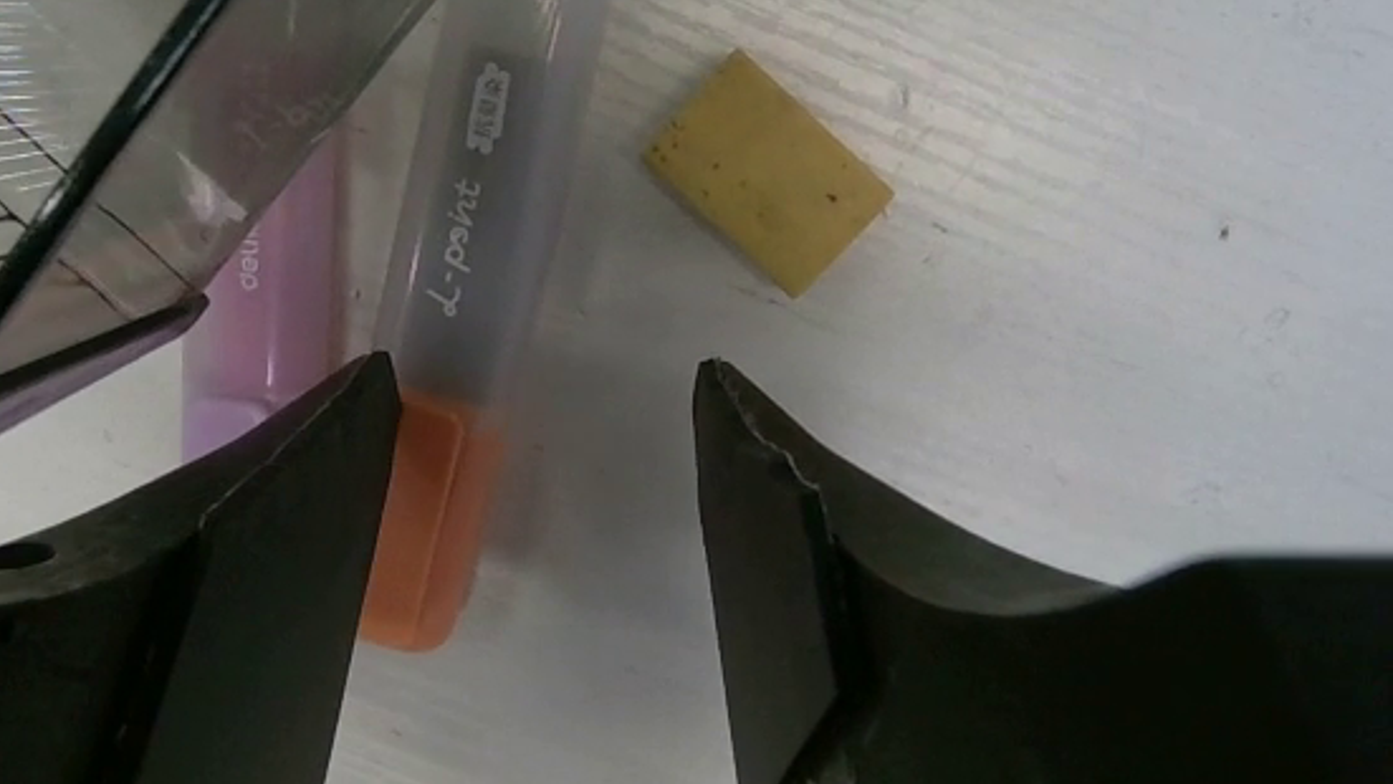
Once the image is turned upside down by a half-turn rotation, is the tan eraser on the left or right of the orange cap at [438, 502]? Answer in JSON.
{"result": "left"}

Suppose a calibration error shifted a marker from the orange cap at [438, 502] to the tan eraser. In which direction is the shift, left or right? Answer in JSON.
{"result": "right"}

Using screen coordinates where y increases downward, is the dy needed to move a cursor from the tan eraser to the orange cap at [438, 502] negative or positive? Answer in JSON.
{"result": "positive"}

